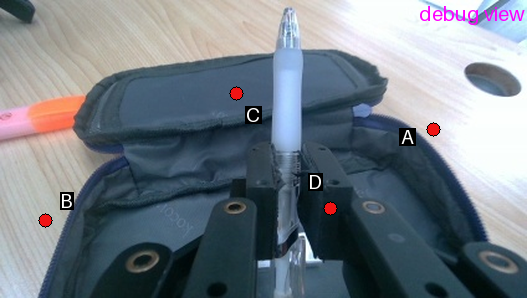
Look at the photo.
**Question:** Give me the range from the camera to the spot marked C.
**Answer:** I'd estimate 19.8 centimetres.

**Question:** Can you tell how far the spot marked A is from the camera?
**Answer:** The depth is 22.2 centimetres.

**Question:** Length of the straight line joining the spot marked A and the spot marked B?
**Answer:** Just about 28.9 centimetres.

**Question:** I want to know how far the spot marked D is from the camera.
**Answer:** It's about 7.4 centimetres away.

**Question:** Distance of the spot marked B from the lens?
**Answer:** Maybe 16.9 centimetres.

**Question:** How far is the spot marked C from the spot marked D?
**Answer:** Close to 14.1 centimetres.

